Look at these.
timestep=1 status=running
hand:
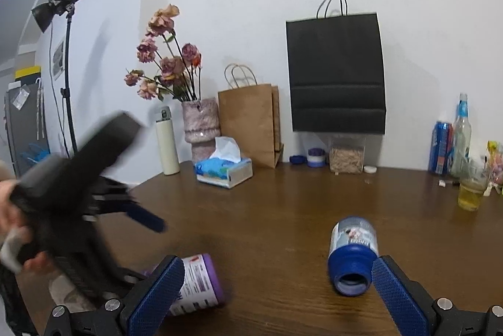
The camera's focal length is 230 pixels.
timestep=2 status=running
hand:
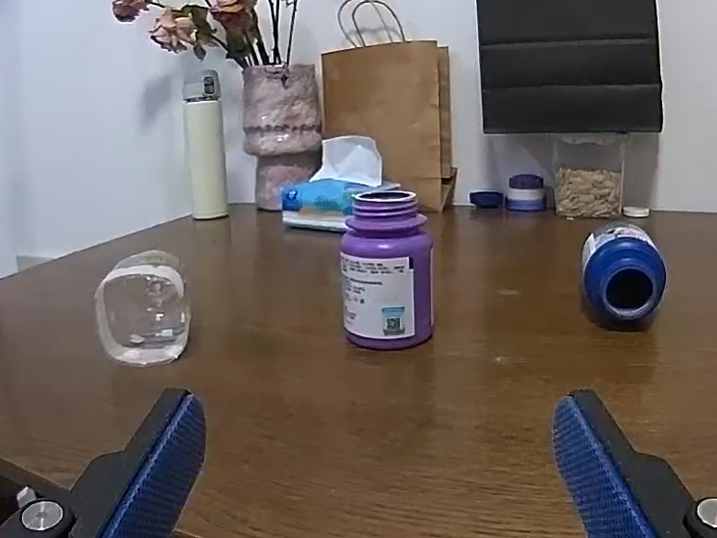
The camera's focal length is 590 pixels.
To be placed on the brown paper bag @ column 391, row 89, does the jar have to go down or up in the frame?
Up.
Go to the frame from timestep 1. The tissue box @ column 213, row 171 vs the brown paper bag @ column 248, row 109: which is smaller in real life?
The tissue box.
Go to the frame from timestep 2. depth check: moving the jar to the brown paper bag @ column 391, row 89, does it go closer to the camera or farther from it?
Farther.
